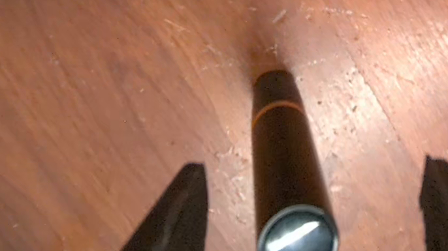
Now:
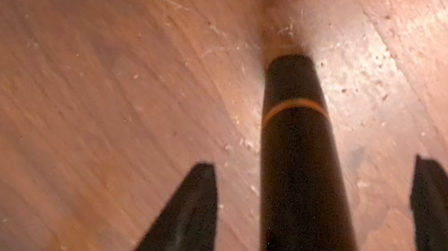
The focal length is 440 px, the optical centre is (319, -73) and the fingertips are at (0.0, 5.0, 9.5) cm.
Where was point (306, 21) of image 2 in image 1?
[288, 41]
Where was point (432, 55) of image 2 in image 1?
[393, 71]
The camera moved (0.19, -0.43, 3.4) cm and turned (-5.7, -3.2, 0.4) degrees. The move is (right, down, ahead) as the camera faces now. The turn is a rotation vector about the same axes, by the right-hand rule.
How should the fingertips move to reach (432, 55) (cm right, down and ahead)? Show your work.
In image 1: (393, 71)
Lens distortion: small, but non-square pixels can throw off triangulation
Estimated depth: about 15.9 cm
Right of the camera: about 4.1 cm
Down from the camera: about 4.3 cm
From the fingertips = (right, down, depth) - fingertips = (4.1, 4.3, 15.9) - (0.0, 5.0, 9.5) = (4.1, -0.7, 6.4) cm
If I closed now, would that point be between the fingertips? no
